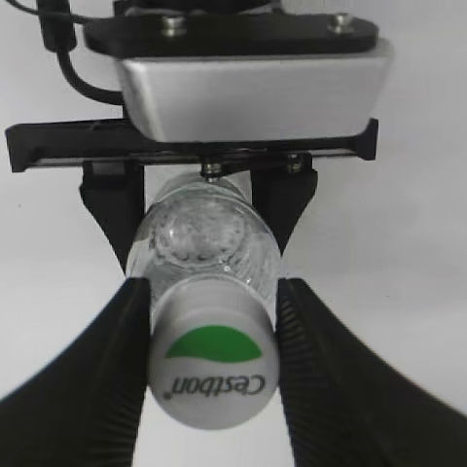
how far from the white cap are the gripper tips right now
About 2.1 centimetres from the white cap.
